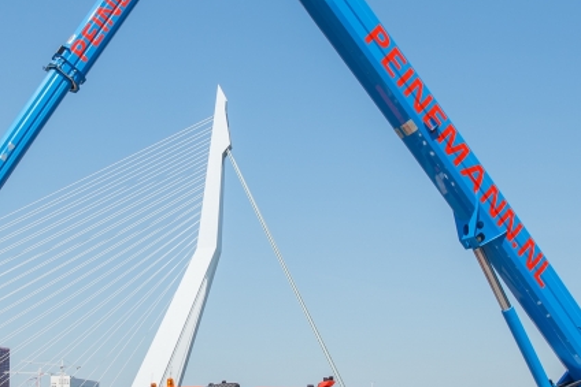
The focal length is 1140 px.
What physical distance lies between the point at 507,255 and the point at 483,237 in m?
0.58

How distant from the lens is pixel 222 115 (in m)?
49.5

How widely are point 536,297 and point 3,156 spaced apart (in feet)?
34.6

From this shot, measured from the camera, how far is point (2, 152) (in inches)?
763

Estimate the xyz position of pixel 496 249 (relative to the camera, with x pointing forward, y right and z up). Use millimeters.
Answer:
(22480, 3982, -1086)

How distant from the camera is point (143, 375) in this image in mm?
41250

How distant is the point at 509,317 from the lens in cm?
2269

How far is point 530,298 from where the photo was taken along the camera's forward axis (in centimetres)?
2258

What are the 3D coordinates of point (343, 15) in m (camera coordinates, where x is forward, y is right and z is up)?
(22.26, 1.02, 3.48)

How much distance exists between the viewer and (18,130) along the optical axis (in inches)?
771

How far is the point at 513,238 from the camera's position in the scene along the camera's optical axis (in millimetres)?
22504

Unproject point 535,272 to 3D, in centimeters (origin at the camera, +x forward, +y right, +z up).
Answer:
(2253, 472, -154)

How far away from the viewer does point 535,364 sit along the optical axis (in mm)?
22891

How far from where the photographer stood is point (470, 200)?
22584 mm
